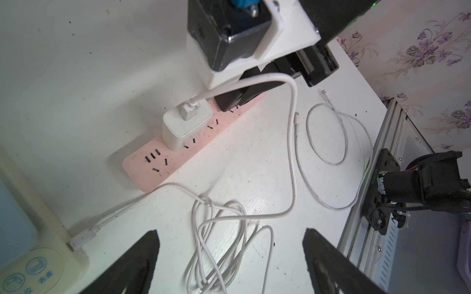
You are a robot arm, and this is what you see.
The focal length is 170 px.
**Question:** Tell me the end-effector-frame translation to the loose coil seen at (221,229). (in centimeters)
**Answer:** left: 1.6 cm, then down: 11.2 cm, then forward: 9.1 cm

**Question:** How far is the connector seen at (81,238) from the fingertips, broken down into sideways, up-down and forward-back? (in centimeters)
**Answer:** left: 14.5 cm, then down: 5.8 cm, then forward: 4.1 cm

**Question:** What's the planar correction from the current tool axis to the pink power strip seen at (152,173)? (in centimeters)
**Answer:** left: 9.0 cm, then down: 2.2 cm

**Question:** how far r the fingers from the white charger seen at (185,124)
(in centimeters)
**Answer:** 9.9 cm

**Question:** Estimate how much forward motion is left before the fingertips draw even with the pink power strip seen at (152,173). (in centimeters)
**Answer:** 9.0 cm

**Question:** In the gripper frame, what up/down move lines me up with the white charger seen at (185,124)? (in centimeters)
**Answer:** up: 3.5 cm

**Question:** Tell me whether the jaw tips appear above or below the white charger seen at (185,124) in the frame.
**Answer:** below

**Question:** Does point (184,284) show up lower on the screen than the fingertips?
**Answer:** yes

